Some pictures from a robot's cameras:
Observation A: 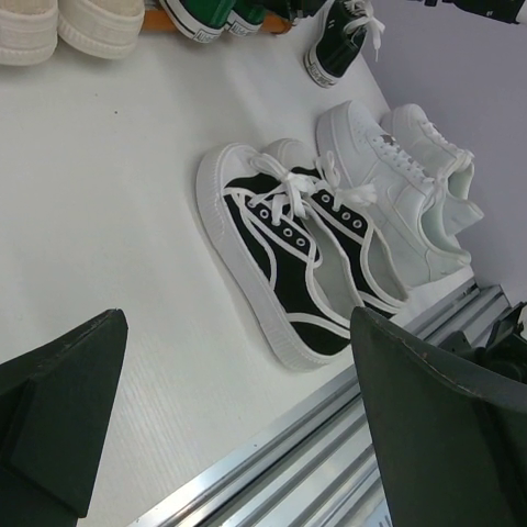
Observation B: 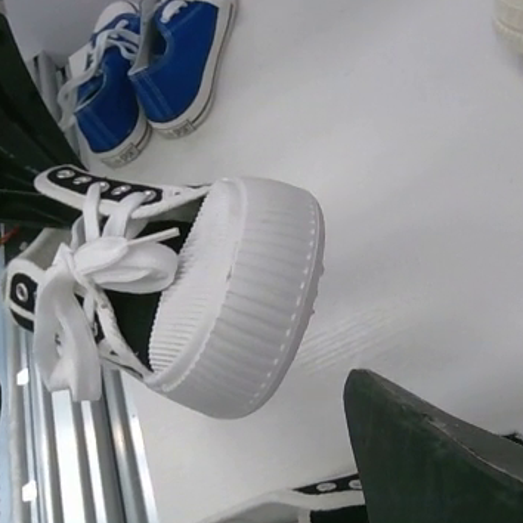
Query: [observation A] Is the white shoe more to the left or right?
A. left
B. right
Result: A. left
